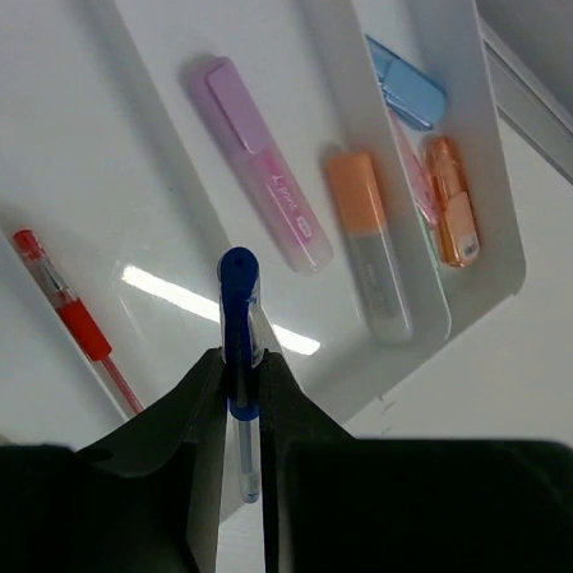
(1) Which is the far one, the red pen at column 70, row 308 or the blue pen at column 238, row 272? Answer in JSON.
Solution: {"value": "red pen"}
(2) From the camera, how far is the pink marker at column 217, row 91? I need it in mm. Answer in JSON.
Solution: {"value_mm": 229}
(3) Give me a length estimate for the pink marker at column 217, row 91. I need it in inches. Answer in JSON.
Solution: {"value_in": 4.6}
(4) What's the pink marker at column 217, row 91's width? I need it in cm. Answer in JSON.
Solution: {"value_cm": 2.4}
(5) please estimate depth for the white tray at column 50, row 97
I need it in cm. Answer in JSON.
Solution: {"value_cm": 20.6}
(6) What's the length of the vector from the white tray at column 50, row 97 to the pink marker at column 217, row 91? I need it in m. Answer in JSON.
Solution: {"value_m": 0.072}
